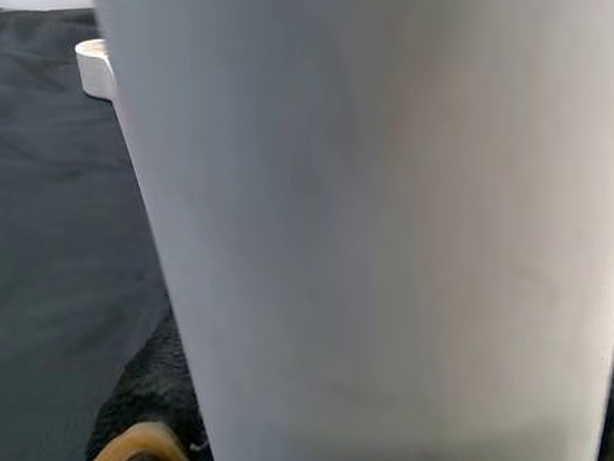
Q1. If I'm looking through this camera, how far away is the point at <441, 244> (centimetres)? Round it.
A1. Roughly 5 cm

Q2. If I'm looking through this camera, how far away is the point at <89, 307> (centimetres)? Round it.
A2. Roughly 25 cm

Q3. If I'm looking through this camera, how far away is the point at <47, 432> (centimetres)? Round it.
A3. Roughly 20 cm

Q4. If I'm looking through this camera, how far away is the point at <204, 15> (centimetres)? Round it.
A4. Roughly 5 cm

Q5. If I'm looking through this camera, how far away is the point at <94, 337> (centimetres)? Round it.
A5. Roughly 24 cm

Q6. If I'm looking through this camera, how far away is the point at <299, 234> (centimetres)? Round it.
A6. Roughly 5 cm

